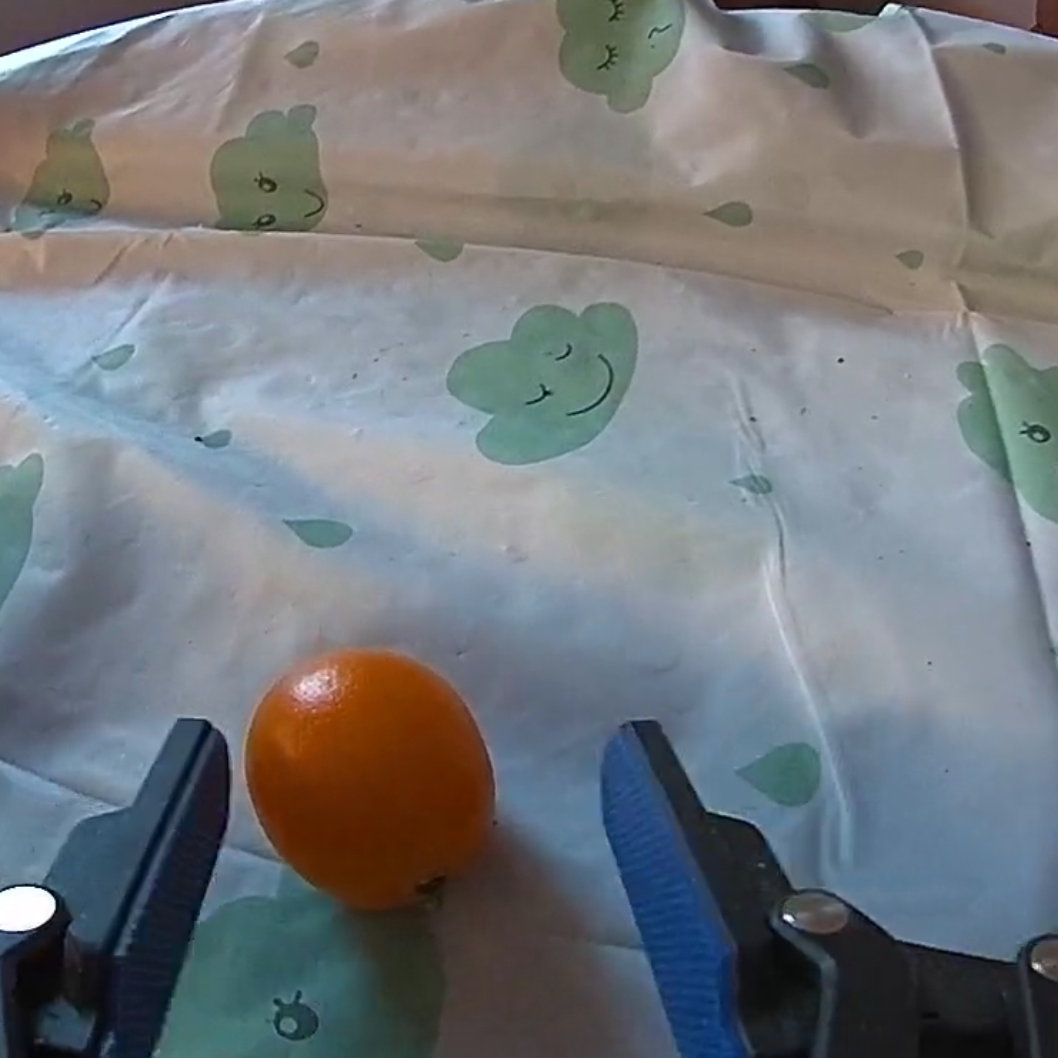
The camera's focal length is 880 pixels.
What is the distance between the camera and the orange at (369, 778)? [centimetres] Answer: About 11.3 centimetres.
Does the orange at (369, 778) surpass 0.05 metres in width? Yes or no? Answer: No.
